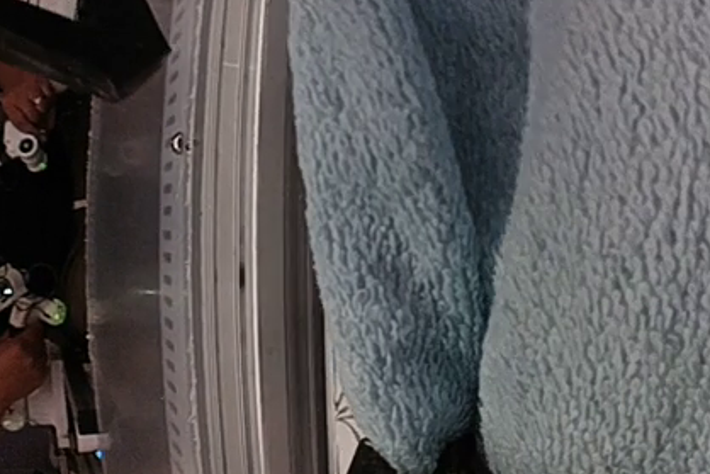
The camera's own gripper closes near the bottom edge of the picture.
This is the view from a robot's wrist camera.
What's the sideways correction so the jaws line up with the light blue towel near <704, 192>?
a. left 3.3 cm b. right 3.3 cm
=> b
